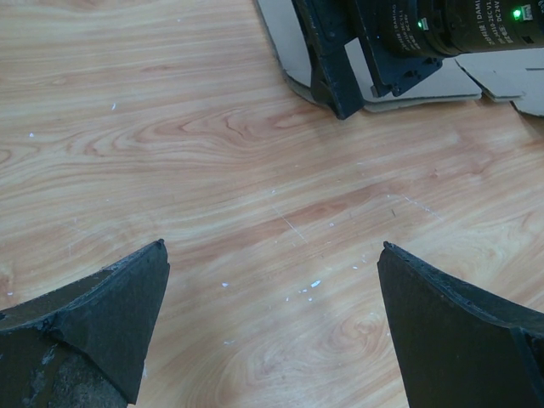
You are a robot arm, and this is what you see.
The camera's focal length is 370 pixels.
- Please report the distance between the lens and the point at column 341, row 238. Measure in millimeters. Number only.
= 307
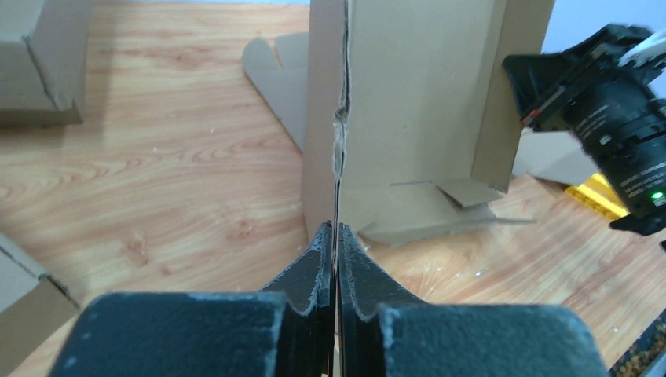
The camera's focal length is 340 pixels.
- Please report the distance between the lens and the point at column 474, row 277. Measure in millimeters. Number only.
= 360
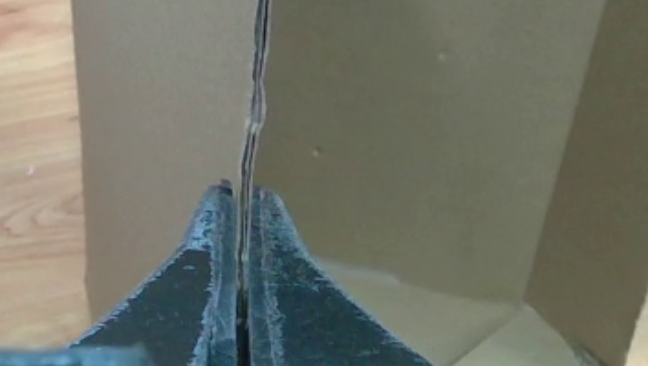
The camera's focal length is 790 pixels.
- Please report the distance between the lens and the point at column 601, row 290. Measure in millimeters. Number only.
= 350
